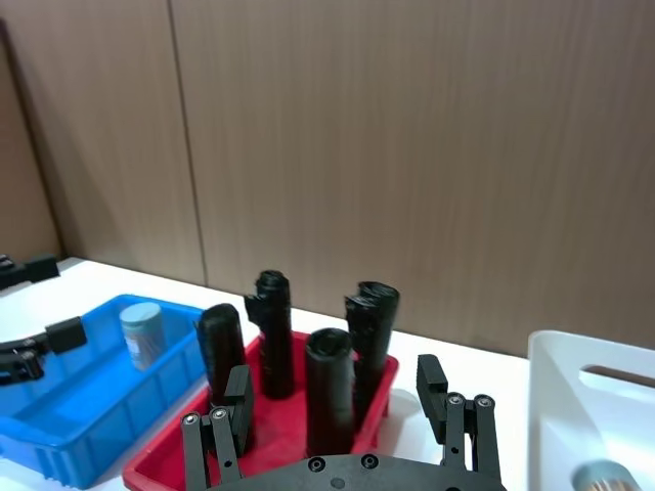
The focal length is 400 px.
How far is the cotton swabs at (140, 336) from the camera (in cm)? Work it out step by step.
Physical size ~ 4.6 cm
Opposite edges: (125, 339), (162, 333)
Size in the image = sqrt((162 - 125)**2 + (339 - 333)**2) = 37 px
Depth = focal length * physical size / size in the image = 400 * 4.6 / 37 = 49.7 cm
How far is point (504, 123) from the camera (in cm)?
47.4
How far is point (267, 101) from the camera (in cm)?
59.2
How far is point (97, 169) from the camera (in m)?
0.774
